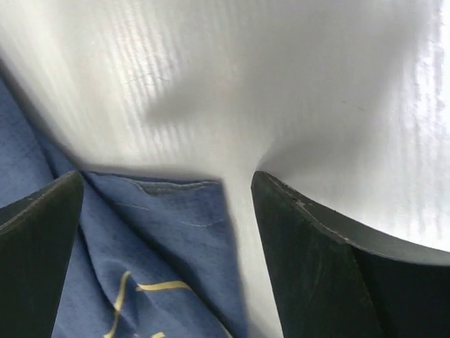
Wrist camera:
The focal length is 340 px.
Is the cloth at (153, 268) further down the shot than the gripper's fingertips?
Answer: yes
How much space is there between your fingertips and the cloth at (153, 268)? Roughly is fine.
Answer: approximately 8 cm
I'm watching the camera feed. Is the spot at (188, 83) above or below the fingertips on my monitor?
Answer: above
